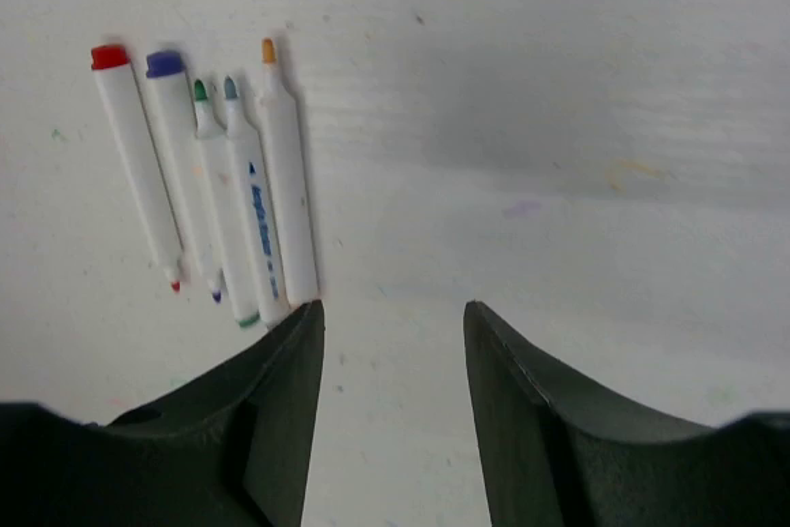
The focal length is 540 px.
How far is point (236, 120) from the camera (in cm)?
19.2
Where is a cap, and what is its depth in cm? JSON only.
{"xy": [164, 63], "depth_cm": 18.7}
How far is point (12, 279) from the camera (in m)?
0.29
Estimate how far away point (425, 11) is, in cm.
16.3
